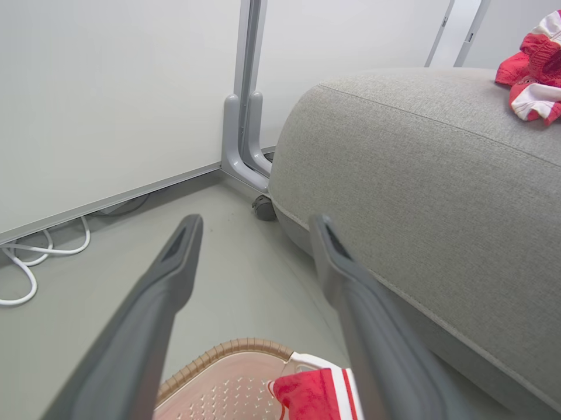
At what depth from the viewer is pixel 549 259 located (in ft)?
0.878

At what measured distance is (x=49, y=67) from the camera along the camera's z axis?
0.355 m

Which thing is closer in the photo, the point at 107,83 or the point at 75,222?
the point at 107,83

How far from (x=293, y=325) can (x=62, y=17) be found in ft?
1.811

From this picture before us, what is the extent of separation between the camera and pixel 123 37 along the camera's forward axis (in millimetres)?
407

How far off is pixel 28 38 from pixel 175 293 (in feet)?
1.468

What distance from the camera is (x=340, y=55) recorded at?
0.835 m

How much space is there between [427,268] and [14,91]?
57.1cm

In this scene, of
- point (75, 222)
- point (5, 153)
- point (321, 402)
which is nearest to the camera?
point (321, 402)

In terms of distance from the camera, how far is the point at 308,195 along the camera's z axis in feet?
1.484

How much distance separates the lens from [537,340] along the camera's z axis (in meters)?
0.291

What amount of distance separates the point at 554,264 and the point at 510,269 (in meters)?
0.035

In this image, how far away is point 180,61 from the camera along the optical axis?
497mm

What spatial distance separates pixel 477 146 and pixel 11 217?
63.3 cm

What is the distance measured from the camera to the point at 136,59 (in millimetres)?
438

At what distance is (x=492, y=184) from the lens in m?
0.288

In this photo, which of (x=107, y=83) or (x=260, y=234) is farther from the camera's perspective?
(x=260, y=234)

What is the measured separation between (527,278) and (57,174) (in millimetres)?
627

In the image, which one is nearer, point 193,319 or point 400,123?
point 400,123

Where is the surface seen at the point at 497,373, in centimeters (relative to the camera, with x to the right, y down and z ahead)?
(25.3, 19.1, 34.0)

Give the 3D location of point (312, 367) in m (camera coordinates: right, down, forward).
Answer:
(0.028, 0.137, 0.253)

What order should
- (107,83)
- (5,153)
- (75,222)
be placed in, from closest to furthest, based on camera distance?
1. (5,153)
2. (107,83)
3. (75,222)

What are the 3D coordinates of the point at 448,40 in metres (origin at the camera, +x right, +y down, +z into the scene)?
(0.715, -0.722, 1.205)
